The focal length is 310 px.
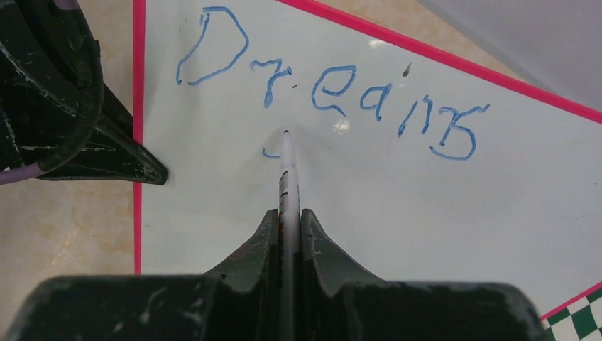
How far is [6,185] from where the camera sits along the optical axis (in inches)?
12.85

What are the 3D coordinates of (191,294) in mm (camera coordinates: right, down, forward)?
(-11, 13, 32)

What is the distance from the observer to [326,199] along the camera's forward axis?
0.732ft

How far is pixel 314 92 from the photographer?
17.6 centimetres

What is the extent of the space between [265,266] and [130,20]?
416 millimetres

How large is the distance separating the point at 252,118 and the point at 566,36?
48.6 centimetres

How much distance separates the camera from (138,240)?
0.845 ft

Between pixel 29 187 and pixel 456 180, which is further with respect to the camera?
pixel 29 187

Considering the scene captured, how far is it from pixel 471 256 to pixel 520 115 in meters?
0.135

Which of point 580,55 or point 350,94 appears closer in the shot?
point 350,94

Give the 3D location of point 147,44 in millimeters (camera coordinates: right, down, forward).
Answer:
(-82, -68, 162)

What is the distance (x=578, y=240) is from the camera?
0.247m

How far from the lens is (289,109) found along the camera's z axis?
0.182 m

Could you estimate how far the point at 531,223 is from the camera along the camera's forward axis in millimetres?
235

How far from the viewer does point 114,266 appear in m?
0.332

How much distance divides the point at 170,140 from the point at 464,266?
262mm

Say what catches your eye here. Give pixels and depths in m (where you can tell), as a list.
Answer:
- white marker (287,174): 0.156 m
- short blue stroke (275,156)
- board (440,214): 0.229 m

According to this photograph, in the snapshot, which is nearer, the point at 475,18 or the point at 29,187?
the point at 29,187
